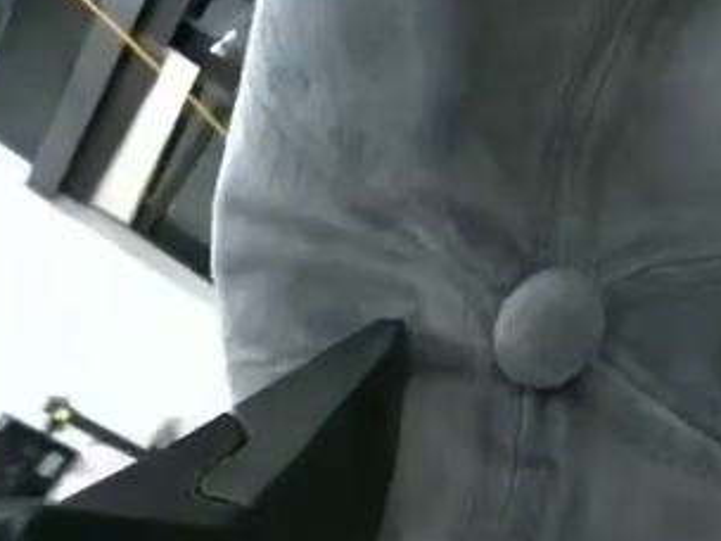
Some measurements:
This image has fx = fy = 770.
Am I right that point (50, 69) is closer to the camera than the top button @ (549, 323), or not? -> nope
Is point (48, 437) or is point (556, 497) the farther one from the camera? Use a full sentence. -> From the camera's viewpoint, the farther of point (48, 437) and point (556, 497) is point (48, 437).
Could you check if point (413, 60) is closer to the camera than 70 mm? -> nope
